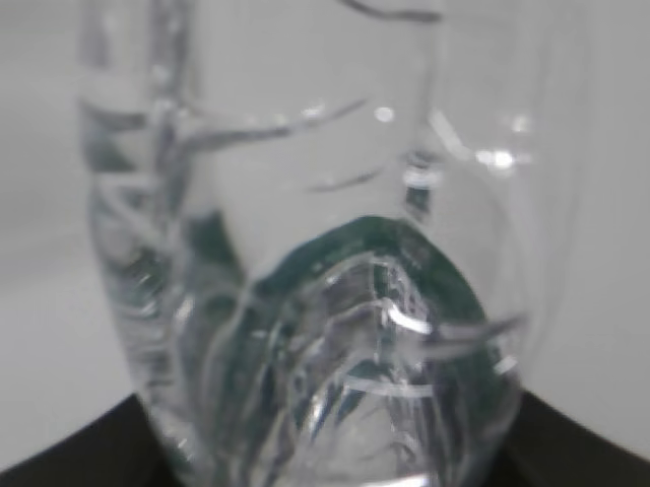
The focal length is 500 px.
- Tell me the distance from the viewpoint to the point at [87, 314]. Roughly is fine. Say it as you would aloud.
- three hundred millimetres
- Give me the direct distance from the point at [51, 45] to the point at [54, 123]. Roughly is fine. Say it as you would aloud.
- thirty-eight millimetres
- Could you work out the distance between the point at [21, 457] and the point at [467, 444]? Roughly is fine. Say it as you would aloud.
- two hundred ninety-eight millimetres
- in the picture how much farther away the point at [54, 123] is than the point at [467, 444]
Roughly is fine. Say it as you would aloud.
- one hundred seventy-five millimetres
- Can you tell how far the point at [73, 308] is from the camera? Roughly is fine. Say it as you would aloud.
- two hundred ninety millimetres
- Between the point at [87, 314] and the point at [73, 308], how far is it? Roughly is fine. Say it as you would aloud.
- eleven millimetres
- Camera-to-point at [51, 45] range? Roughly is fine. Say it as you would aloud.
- two hundred forty-five millimetres
